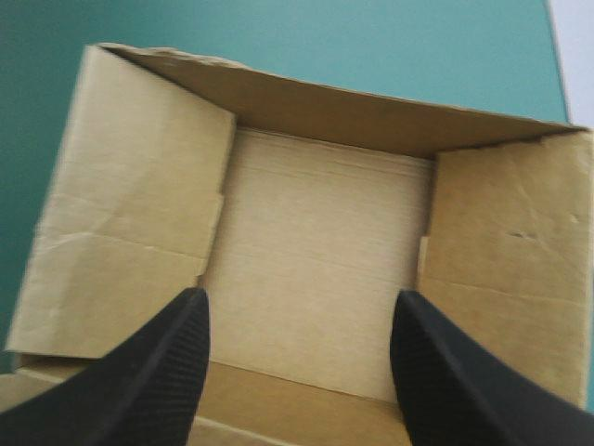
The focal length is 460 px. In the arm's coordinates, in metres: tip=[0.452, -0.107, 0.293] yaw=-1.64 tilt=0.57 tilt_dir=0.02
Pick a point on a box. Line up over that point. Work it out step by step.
Box: pixel (303, 200)
Spot straight below the gripper: (313, 307)
Gap right in the picture ~ -0.009 m
Gap up in the picture ~ 0.081 m
Picture right, in the arm's axes = (cos(yaw), sin(yaw)) = (cos(-1.64), sin(-1.64)) = (-0.069, -0.998)
Picture up, in the arm's axes = (-sin(yaw), cos(yaw)) = (0.998, -0.069)
Move = gap right * picture right + gap up * picture up = -0.009 * (-0.069, -0.998) + 0.081 * (0.998, -0.069) = (0.081, 0.003) m
Goal = tip + move = (0.452, -0.107) + (0.081, 0.003) = (0.533, -0.104) m
Distance to move = sqrt(0.081**2 + 0.003**2) = 0.081 m
Lined up before moving (within 0.02 m)? 0.081 >= 0.02, so no
